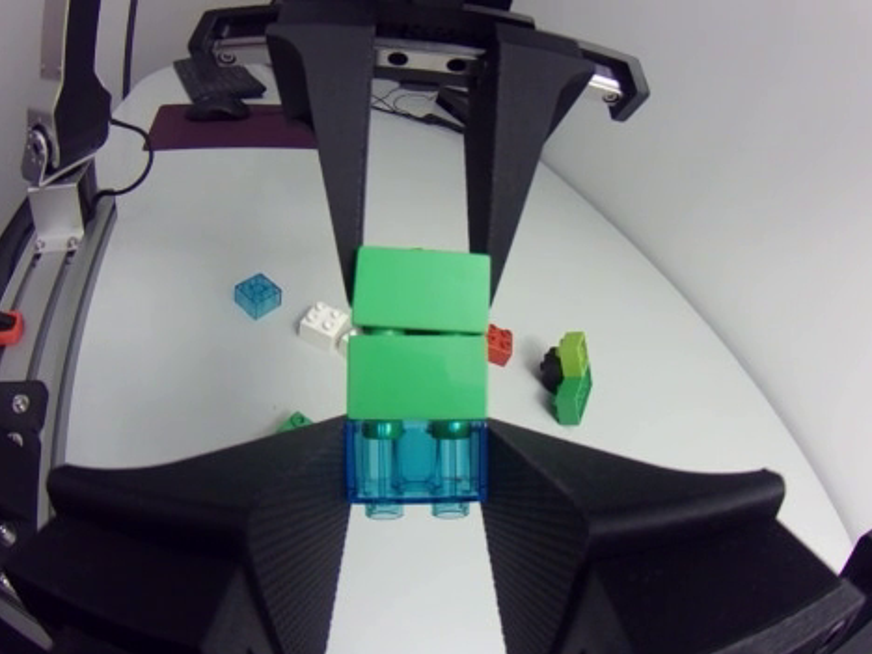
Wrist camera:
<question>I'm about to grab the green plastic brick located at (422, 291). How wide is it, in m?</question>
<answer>About 0.018 metres, judging by the image.</answer>
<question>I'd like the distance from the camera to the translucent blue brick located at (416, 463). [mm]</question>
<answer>92 millimetres or so.</answer>
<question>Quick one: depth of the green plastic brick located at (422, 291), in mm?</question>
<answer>I'd estimate 95 millimetres.</answer>
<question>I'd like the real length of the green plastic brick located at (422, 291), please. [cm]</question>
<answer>My estimate is 3.0 centimetres.</answer>
